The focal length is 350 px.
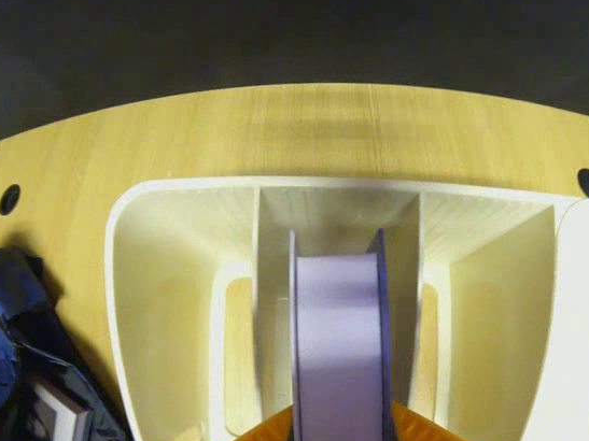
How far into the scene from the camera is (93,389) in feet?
0.916

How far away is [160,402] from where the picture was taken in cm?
21.1

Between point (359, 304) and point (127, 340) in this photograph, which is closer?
point (359, 304)

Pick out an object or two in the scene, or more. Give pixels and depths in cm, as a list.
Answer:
- cream plastic bookshelf (158, 318): 22.9 cm

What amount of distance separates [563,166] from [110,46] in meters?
0.569

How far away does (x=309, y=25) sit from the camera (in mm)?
284

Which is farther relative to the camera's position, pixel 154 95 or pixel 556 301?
pixel 154 95

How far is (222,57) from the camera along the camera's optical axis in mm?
345

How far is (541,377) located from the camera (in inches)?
5.80

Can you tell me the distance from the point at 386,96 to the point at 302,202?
28.8 cm

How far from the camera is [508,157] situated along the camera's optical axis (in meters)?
0.361

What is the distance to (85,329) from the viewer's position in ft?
1.099

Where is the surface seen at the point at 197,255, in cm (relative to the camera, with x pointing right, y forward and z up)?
(-8.4, 29.1, -3.3)

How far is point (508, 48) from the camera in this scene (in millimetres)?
271

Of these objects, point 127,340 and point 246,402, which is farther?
point 246,402

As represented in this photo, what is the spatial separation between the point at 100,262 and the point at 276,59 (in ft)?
1.072

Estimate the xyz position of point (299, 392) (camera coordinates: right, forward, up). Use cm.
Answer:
(0.1, 12.1, -7.6)

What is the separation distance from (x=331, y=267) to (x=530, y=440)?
189 mm
